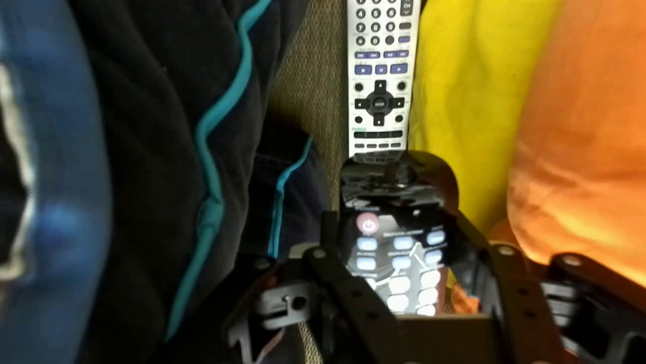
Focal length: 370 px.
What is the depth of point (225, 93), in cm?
13.2
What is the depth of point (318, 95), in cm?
30.7
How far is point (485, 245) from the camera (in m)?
0.131
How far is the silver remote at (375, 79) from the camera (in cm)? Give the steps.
True size ≈ 4.8 cm
Edges: (347, 79), (413, 79)
Size in the image = 413 − 347 = 66 px
Distance = focal length × true size ÷ size in the image = 370 × 4.8 ÷ 66 = 26.9 cm
